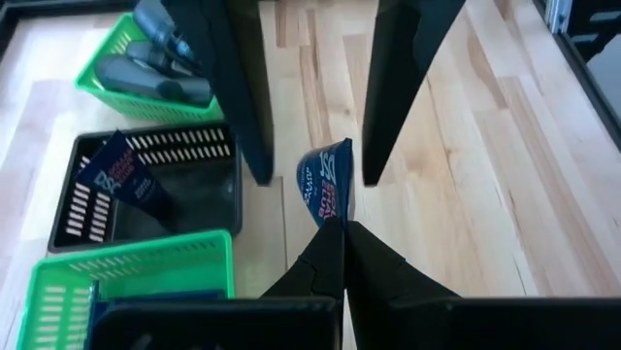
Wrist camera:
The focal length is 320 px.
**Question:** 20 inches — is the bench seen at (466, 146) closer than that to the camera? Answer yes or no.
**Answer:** yes

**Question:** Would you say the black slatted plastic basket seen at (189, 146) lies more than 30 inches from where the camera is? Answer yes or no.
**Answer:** no

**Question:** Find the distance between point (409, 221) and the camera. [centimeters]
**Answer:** Roughly 30.7 centimeters from the viewpoint.

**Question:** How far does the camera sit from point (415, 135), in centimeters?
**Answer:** Its depth is about 34.9 centimeters.

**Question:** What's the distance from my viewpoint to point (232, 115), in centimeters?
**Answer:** I'd say 8.9 centimeters.

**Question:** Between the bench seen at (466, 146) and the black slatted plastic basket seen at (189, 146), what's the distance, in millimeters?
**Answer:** The distance is about 293 millimeters.

